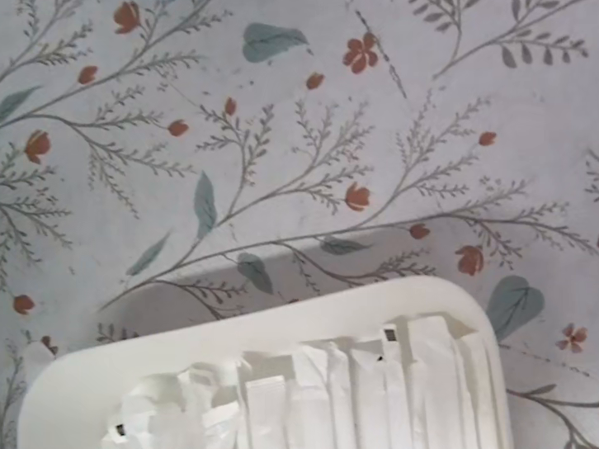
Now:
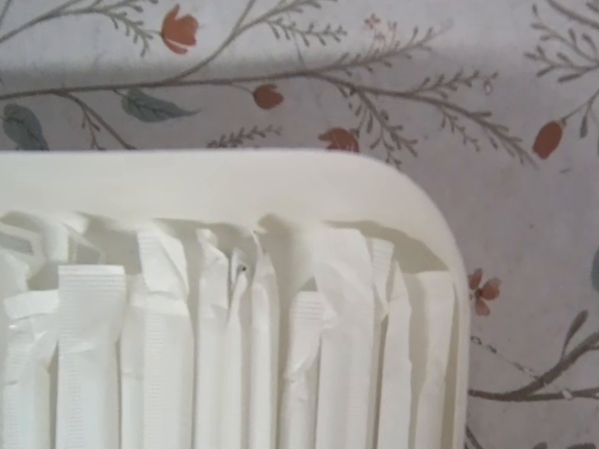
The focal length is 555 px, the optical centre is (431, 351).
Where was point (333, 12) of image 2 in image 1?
[459, 177]
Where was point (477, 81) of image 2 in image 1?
[556, 208]
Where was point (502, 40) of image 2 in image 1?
[569, 183]
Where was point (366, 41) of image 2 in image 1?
[482, 192]
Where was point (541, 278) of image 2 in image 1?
out of view
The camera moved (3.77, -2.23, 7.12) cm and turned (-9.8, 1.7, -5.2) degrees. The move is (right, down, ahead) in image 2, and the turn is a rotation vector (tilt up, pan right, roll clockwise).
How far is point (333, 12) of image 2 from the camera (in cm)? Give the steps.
Match in image 1: (459, 177)
Lens distortion: small, but non-square pixels can throw off triangulation
Depth ~ 14.2 cm
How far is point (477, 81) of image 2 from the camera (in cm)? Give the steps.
Match in image 1: (556, 208)
Lens distortion: small, but non-square pixels can throw off triangulation
Depth ~ 13.6 cm
